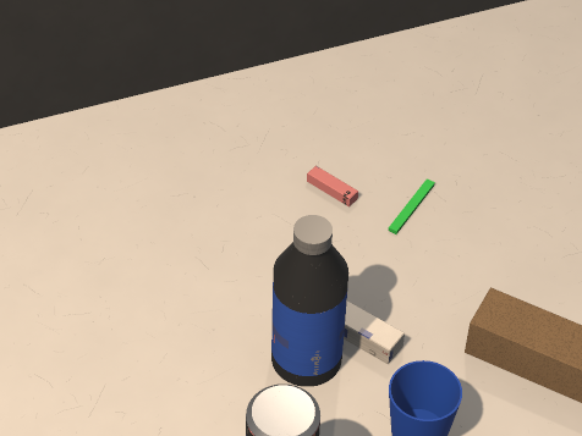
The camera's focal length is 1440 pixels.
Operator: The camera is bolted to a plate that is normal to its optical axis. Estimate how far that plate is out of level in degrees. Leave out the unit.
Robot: 42
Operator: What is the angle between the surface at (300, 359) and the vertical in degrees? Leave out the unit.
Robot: 0
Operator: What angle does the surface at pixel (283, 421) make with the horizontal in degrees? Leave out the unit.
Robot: 0
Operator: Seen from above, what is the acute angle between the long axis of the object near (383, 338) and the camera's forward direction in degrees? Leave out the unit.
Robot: 55
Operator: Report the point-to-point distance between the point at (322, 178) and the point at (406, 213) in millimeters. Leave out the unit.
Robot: 86
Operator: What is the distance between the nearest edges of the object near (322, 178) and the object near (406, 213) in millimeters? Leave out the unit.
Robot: 43
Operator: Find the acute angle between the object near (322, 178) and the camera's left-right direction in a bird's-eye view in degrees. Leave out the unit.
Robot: 39
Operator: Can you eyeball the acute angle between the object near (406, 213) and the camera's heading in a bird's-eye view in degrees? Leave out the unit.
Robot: 31
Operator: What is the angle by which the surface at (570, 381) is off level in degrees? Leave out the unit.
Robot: 90
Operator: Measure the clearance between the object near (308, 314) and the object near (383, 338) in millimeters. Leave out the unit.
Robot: 5
